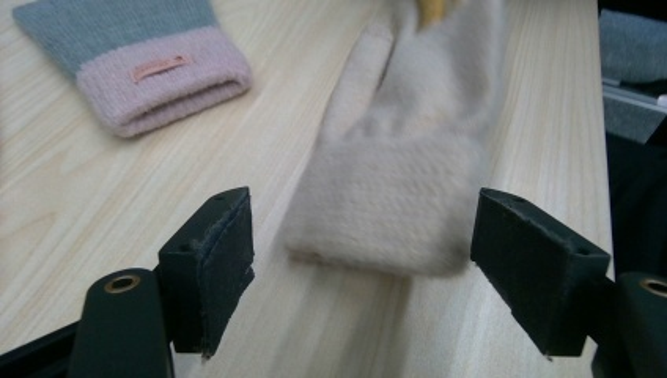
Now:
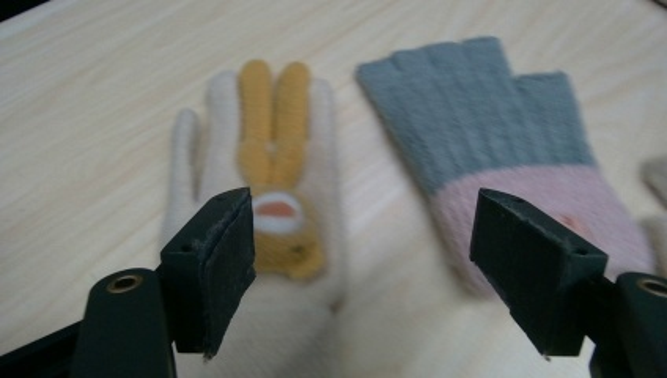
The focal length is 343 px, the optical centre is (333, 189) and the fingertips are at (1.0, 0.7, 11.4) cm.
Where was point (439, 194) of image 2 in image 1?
[77, 74]
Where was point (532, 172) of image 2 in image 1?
[159, 40]
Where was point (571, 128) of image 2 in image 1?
[200, 8]
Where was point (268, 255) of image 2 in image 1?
out of view
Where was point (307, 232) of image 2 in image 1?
out of view
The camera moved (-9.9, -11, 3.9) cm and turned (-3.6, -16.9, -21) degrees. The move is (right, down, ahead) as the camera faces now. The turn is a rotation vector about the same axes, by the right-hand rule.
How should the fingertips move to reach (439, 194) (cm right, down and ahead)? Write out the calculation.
Match in image 1: (77, 74)
Lens distortion: small
With the camera's turn undone = (77, 74) rotated by (3.6, 16.9, 21) degrees = (255, 8)
Shift in y = 8 - 194 = -186 px
Pixels from centre = 8 - 189 = -181 px
Depth = (focal length * move down - pixels from centre * move ahead) / shift = (343 * (-11) - (-181) * 3.9) / (-186) = (-3773 - (-705.9)) / (-186) = -3067.1 / (-186) = 16.5 cm
Right of the camera = (x - centre x) * depth / focal length = (439 - 333) * 16.5 / 343 = 5.1 cm
Down from the camera = (y - centre y) * depth / focal length = (194 - 189) * 16.5 / 343 = 0.2 cm
Offset = (right, down, depth) - fingertips = (5.1, 0.2, 16.5) - (1.0, 0.7, 11.4) = (4.1, -0.5, 5.1) cm
Would the fingertips close on that exact spot? no
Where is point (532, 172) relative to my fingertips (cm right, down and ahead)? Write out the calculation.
Match in image 1: (159, 40)
Lens distortion: small
With the camera's turn undone = (159, 40) rotated by (3.6, 16.9, 21) degrees = (331, -7)
Shift in x = 331 - 532 = -201 px
Pixels from centre = 331 - 333 = -2 px
Depth = (focal length * move right - pixels from centre * move ahead) / shift = (343 * (-9.9) - (-2) * 3.9) / (-201) = (-3395.7 - (-7.8)) / (-201) = -3387.9 / (-201) = 16.9 cm
Right of the camera = (x - centre x) * depth / focal length = (532 - 333) * 16.9 / 343 = 9.8 cm
Down from the camera = (y - centre y) * depth / focal length = (172 - 189) * 16.9 / 343 = -0.8 cm
Offset = (right, down, depth) - fingertips = (9.8, -0.8, 16.9) - (1.0, 0.7, 11.4) = (8.8, -1.5, 5.5) cm
Would the fingertips close on that exact spot? no
